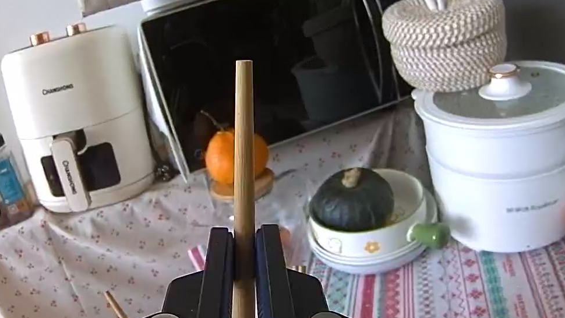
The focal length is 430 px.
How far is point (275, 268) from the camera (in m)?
0.10
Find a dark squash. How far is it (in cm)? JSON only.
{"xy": [356, 198], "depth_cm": 50.0}
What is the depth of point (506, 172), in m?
0.40
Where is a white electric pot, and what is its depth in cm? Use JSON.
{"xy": [502, 143], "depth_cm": 38.8}
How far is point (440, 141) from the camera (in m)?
0.46
